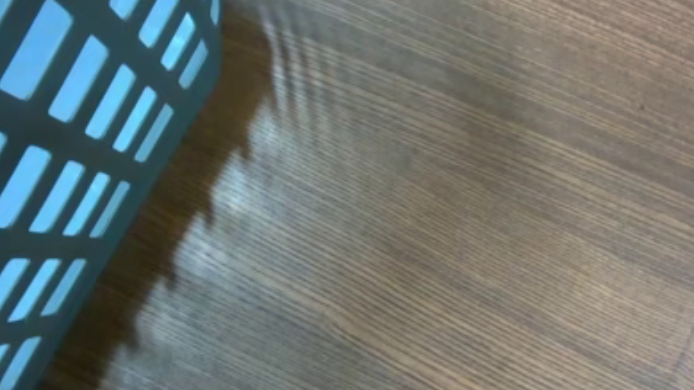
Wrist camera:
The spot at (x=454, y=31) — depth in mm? 303 mm.
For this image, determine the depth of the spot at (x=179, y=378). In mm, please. 283 mm.
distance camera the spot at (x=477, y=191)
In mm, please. 286 mm.
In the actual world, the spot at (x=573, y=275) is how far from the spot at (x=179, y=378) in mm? 199 mm.
